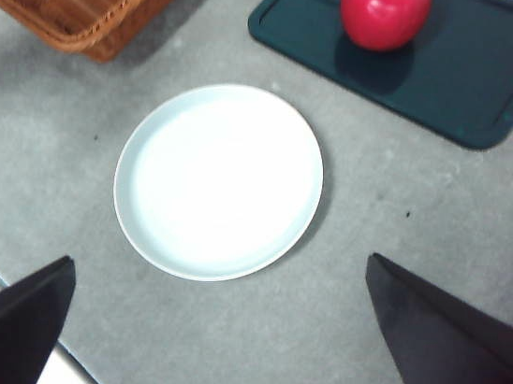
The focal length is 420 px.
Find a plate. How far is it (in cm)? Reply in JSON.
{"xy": [218, 180], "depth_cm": 38.4}
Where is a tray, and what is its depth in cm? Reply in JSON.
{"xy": [457, 65], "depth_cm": 38.9}
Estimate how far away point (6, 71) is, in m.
0.499
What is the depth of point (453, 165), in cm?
35.5
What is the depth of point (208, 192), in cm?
38.0
